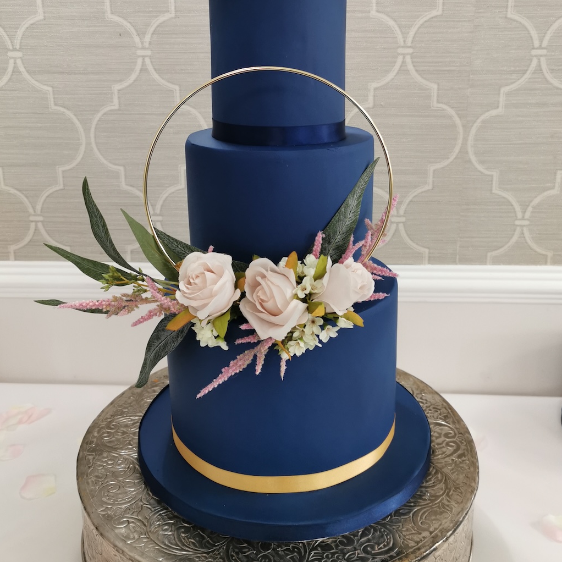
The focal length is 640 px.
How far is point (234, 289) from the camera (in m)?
0.417
